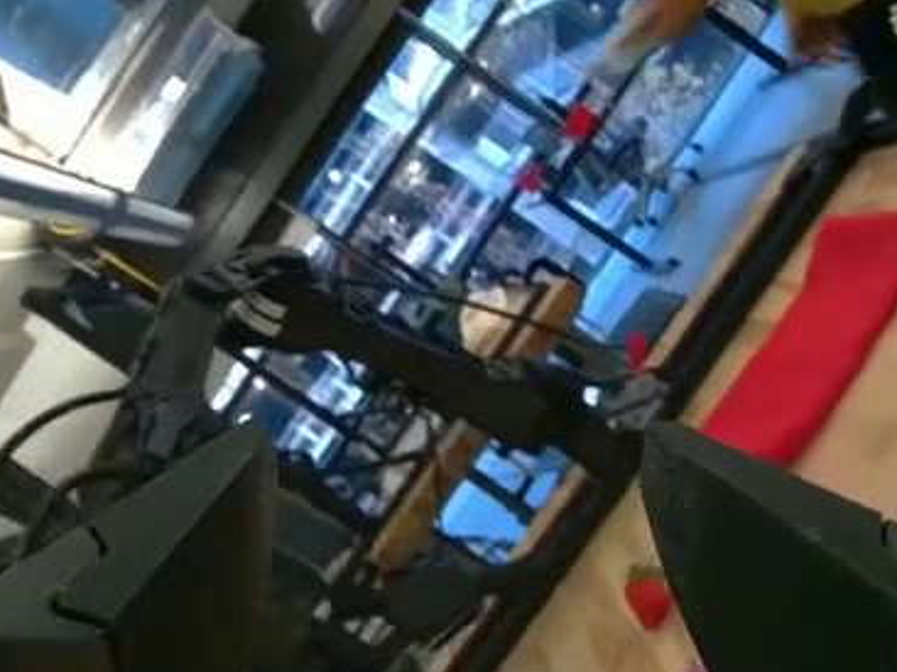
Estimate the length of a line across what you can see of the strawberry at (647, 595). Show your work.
True span ≈ 4.4 cm
Edge pixels: (638, 567), (658, 627)
Apparent span = sqrt((658 - 638)^2 + (627 - 567)^2) = 63 px
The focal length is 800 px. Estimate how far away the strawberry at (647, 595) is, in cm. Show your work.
Depth = focal length * true span / apparent span = 800 * 4.4 / 63 = 55.9 cm
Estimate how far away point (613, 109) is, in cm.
419.8
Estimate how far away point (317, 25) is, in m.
4.194
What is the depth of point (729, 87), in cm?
416.9
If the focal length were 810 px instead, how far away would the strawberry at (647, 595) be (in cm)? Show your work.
Depth = focal length * true span / apparent span = 810 * 4.4 / 63 = 56.6 cm
